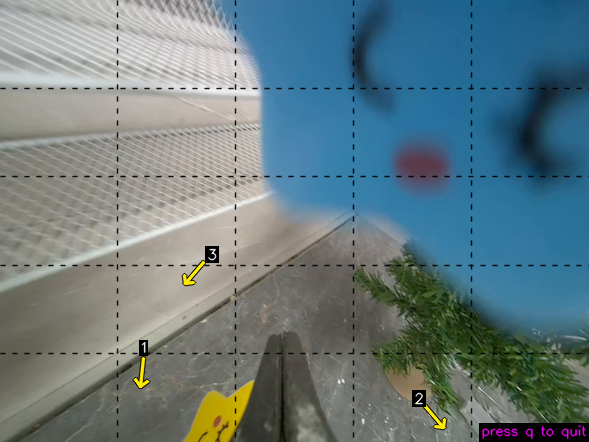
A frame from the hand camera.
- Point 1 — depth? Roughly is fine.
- 32 centimetres.
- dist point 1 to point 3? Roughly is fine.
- 13 centimetres.
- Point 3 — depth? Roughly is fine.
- 39 centimetres.
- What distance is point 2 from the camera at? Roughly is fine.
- 40 centimetres.
